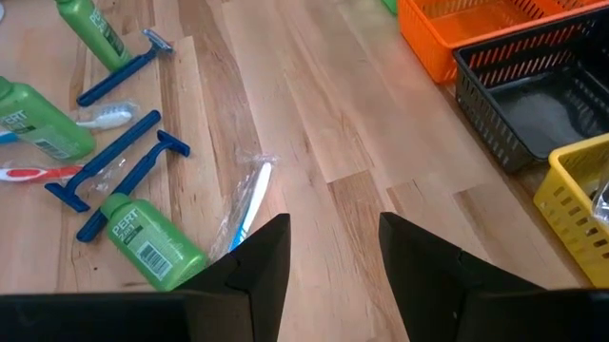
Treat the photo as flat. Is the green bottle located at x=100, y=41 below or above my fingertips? above
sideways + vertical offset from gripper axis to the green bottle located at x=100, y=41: left 24 centimeters, up 7 centimeters
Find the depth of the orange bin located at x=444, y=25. approximately 34 centimeters
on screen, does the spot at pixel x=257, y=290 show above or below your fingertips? below
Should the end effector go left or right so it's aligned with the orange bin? right
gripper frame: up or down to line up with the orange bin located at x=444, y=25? up
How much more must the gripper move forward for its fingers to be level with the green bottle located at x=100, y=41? approximately 26 centimeters
